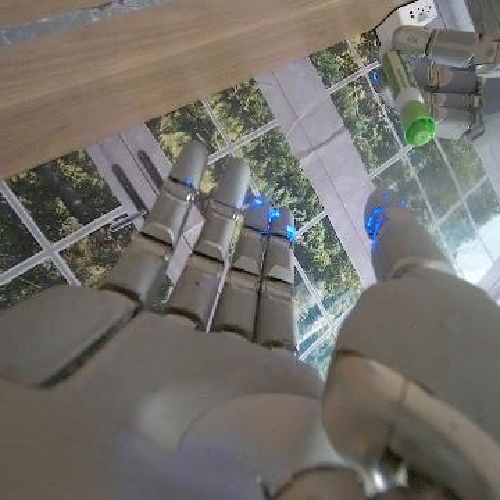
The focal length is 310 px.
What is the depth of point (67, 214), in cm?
46.4
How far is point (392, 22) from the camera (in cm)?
71.1
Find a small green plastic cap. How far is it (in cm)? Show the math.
Position in the image: (418, 125)
Edge pixels: (414, 102), (423, 144)
Size in the image = sqrt((423 - 414)^2 + (144 - 102)^2) = 43 px
Real size ≈ 2.8 cm
Distance = focal length * real size / size in the image = 310 * 2.8 / 43 = 20.2 cm
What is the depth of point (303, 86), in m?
0.652
